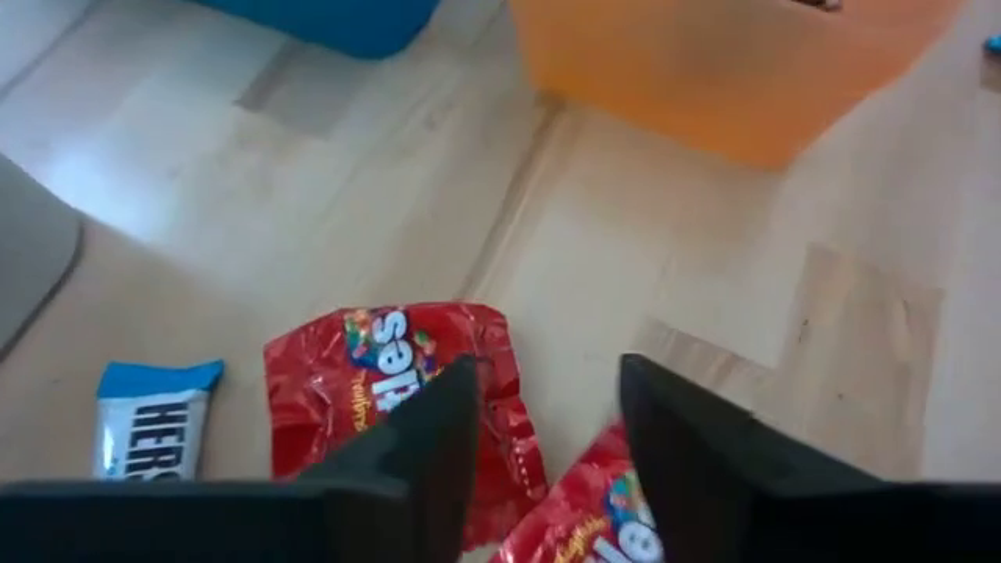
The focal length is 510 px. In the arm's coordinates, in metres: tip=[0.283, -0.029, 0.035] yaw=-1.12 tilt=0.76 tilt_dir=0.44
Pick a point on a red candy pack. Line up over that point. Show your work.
Red candy pack: at (355, 360)
Spot straight below the gripper: (538, 412)
Gap right in the image ~ -0.052 m
Gap up in the image ~ 0.012 m
Image right, in the arm's axes = (cos(yaw), sin(yaw)) = (cos(-1.12), sin(-1.12)) = (0.436, -0.900)
Image up, in the arm's axes = (-sin(yaw), cos(yaw)) = (0.900, 0.436)
Move = gap right * image right + gap up * image up = -0.052 * (0.436, -0.900) + 0.012 * (0.900, 0.436) = (-0.012, 0.052) m
Goal = tip + move = (0.283, -0.029) + (-0.012, 0.052) = (0.271, 0.023) m
Distance to move = sqrt((-0.012)**2 + 0.052**2) = 0.053 m
Lined up to begin with (within 0.02 m)? 0.053 >= 0.02, so no
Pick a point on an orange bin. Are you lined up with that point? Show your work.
Orange bin: at (731, 72)
Spot straight below the gripper: (538, 412)
Gap right in the image ~ 0.057 m
Gap up in the image ~ 0.089 m
Image right, in the arm's axes = (cos(yaw), sin(yaw)) = (cos(-1.12), sin(-1.12)) = (0.436, -0.900)
Image up, in the arm's axes = (-sin(yaw), cos(yaw)) = (0.900, 0.436)
Move = gap right * image right + gap up * image up = 0.057 * (0.436, -0.900) + 0.089 * (0.900, 0.436) = (0.105, -0.012) m
Goal = tip + move = (0.283, -0.029) + (0.105, -0.012) = (0.388, -0.041) m
Distance to move = sqrt(0.105**2 + (-0.012)**2) = 0.106 m
Lined up (within 0.02 m)? 0.106 >= 0.02, so no
